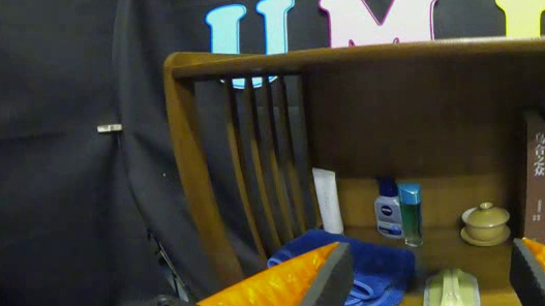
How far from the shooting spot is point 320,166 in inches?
27.60

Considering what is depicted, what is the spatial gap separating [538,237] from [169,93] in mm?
535

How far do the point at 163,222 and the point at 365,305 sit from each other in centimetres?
118.6

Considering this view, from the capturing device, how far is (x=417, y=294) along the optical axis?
429mm

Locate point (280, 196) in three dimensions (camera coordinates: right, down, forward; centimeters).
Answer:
(1.0, 8.1, 55.8)

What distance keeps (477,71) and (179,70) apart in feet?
1.605

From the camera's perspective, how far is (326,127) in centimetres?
67.3

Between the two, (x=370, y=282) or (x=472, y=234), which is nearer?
(x=370, y=282)

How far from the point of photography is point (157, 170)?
1.344 m

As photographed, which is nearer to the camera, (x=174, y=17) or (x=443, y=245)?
(x=443, y=245)

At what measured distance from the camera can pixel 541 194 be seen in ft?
1.173

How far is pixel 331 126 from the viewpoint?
0.667 m

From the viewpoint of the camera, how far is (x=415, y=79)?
1.836 ft

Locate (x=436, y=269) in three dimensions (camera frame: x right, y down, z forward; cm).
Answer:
(24.2, 22.5, 47.5)

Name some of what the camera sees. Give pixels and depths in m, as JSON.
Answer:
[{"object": "saucer", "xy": [485, 241], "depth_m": 0.480}, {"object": "blue cloth", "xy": [371, 279], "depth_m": 0.410}, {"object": "white-and-blue bottle", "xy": [387, 210], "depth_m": 0.592}]

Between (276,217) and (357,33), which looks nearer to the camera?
(276,217)

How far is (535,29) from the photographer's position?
70.0 cm

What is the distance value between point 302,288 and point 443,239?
54.3 cm
